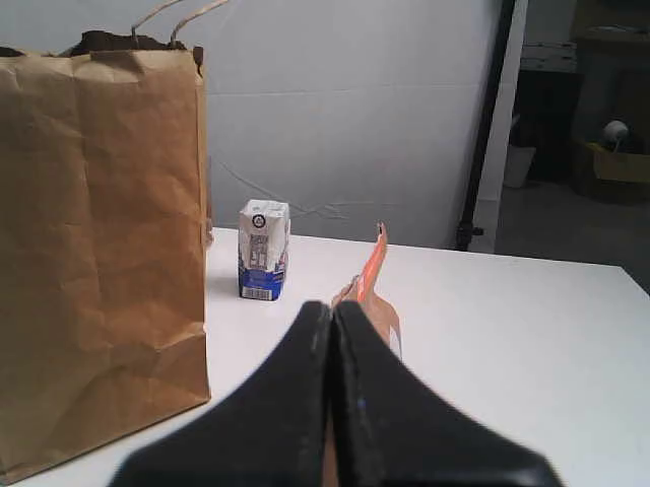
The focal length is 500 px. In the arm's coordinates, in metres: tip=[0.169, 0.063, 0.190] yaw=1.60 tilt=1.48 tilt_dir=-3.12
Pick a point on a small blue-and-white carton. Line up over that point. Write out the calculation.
Small blue-and-white carton: pixel (262, 251)
Going straight down, the gripper lands: below the image
Gap right in the image ≈ -0.050 m
Gap up in the image ≈ 0.354 m
Image right, in the arm's axes = (cos(yaw), sin(yaw)) = (cos(1.60), sin(1.60)) = (-0.029, 1.000)
Image up, in the arm's axes = (-sin(yaw), cos(yaw)) = (-1.000, -0.029)
Move = gap right × image right + gap up × image up = -0.050 × (-0.029, 1.000) + 0.354 × (-1.000, -0.029) = (-0.353, -0.060) m
New position = tip + move = (0.169, 0.063) + (-0.353, -0.060) = (-0.184, 0.003) m
Length of the move = √((-0.353)² + (-0.060)²) = 0.358 m
Lined up before the move (within 0.02 m)? 0.358 ≥ 0.02, so no
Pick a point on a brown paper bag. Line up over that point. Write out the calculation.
Brown paper bag: pixel (96, 255)
Going straight down, the gripper lands: below the image
Gap right in the image ≈ -0.127 m
Gap up in the image ≈ 0.165 m
Image right, in the arm's axes = (cos(yaw), sin(yaw)) = (cos(1.60), sin(1.60)) = (-0.029, 1.000)
Image up, in the arm's axes = (-sin(yaw), cos(yaw)) = (-1.000, -0.029)
Move = gap right × image right + gap up × image up = -0.127 × (-0.029, 1.000) + 0.165 × (-1.000, -0.029) = (-0.161, -0.132) m
New position = tip + move = (0.169, 0.063) + (-0.161, -0.132) = (0.008, -0.069) m
Length of the move = √((-0.161)² + (-0.132)²) = 0.208 m
Lined up before the move (within 0.02 m)? 0.208 ≥ 0.02, so no
